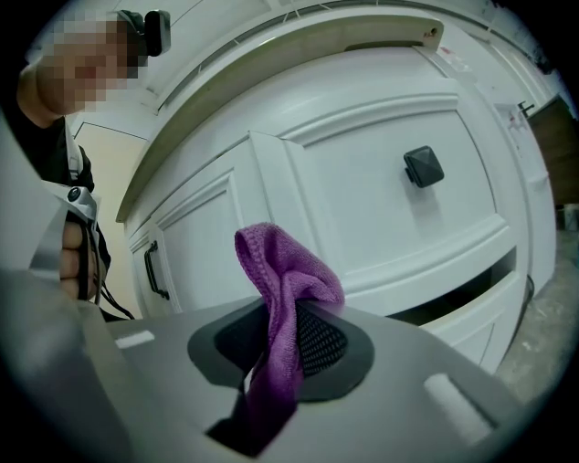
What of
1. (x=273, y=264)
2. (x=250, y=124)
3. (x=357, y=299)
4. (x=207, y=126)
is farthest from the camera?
(x=207, y=126)

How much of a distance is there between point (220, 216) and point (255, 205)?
6.0 centimetres

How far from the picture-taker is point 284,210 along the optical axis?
4.81 inches

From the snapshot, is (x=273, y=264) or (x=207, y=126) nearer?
(x=273, y=264)

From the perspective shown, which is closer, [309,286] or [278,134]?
[309,286]

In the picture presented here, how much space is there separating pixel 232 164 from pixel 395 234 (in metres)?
0.187

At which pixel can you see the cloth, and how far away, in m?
(284, 291), 0.078 m

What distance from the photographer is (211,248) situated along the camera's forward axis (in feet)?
0.563

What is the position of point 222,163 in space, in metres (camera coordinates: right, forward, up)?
(-0.086, 0.155, 0.086)

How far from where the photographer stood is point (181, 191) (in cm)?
18.8

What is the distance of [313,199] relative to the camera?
0.119 meters

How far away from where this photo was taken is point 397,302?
0.099 meters

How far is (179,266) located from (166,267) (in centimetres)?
5.3

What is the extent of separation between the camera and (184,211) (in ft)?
0.616

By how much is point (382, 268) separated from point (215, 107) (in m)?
0.308

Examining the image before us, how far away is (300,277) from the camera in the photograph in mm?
85

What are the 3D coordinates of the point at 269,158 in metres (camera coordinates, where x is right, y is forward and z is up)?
(-0.019, 0.123, 0.071)

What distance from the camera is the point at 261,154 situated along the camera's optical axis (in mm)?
126
